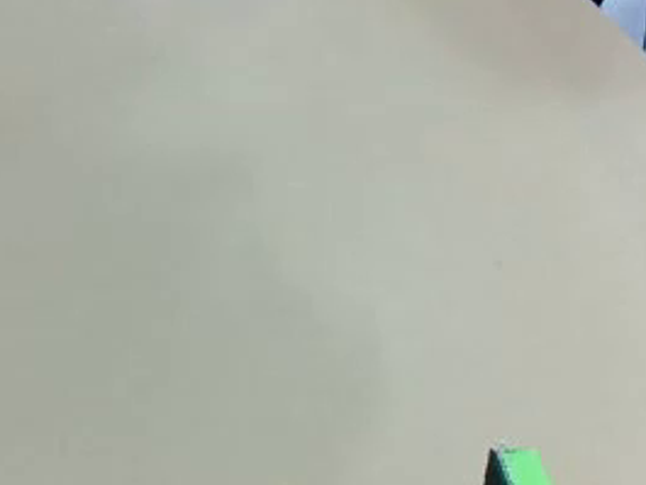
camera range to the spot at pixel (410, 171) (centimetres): 44.3
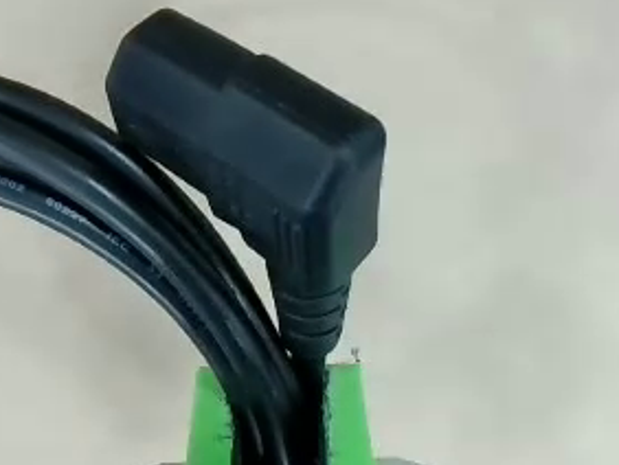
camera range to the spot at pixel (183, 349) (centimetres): 25.3
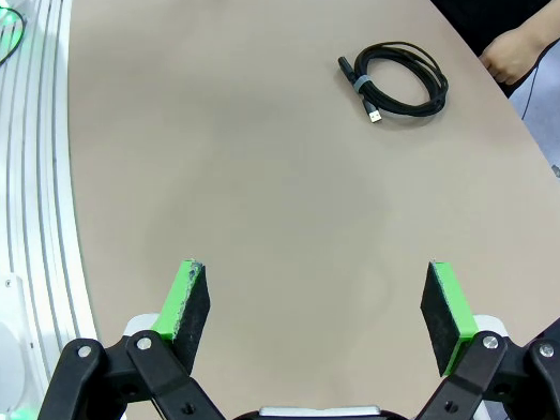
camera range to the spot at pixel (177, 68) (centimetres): 45.1
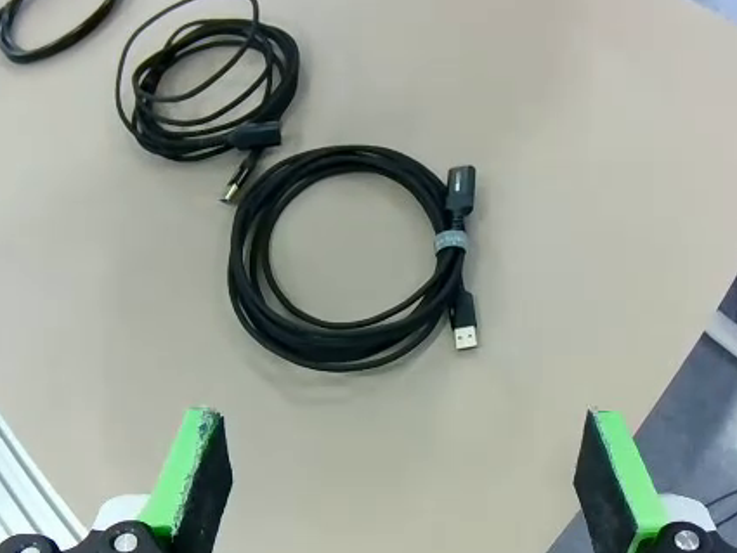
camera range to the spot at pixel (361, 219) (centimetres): 40.2
